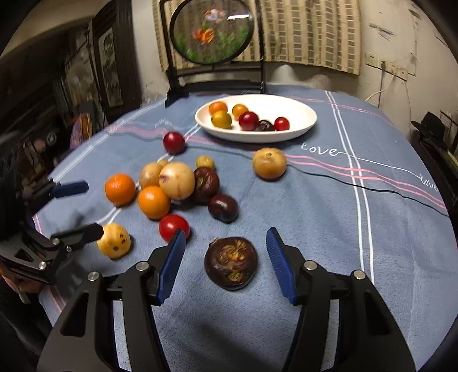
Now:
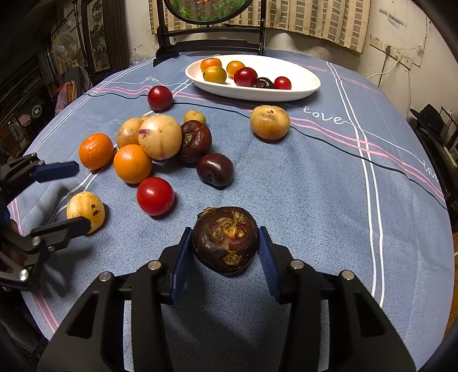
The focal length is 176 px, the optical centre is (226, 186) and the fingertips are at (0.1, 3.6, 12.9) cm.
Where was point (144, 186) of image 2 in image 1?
[165, 221]
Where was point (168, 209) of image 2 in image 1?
[185, 240]
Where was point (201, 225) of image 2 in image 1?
[211, 251]
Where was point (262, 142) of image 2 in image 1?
[263, 181]
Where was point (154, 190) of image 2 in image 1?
[173, 224]
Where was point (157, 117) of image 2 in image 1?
[173, 164]
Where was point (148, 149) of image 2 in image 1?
[167, 191]
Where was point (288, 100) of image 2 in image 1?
[287, 139]
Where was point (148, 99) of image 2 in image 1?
[164, 143]
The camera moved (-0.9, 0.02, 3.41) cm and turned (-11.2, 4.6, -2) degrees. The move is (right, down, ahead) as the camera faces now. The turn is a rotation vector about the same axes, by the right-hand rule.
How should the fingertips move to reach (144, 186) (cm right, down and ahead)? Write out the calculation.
Match in image 1: (165, 221)
Lens distortion: small
With the camera's turn undone = (165, 221) rotated by (11.2, -4.6, 2) degrees = (149, 184)
Shift in x = 149 − 144 = 5 px, too small to triangulate
Depth by eye ≈ 12.5 cm
Right of the camera ≈ -6.3 cm
Down from the camera ≈ 0.0 cm
Offset = (right, down, depth) − fingertips = (-6.3, 0.0, 12.5) − (0.1, 3.6, 12.9) = (-6.4, -3.6, -0.4) cm
Would the fingertips close on that exact spot? no
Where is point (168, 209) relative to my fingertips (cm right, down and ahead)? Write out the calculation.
Match in image 1: (185, 240)
Lens distortion: small
With the camera's turn undone = (185, 240) rotated by (11.2, -4.6, 2) degrees = (170, 203)
Shift in y = 203 − 209 = -6 px, too small to triangulate
Depth by eye ≈ 13.2 cm
Right of the camera ≈ -4.6 cm
Down from the camera ≈ 1.8 cm
Offset = (right, down, depth) − fingertips = (-4.6, 1.8, 13.2) − (0.1, 3.6, 12.9) = (-4.7, -1.8, 0.3) cm
Would the fingertips close on that exact spot? maybe
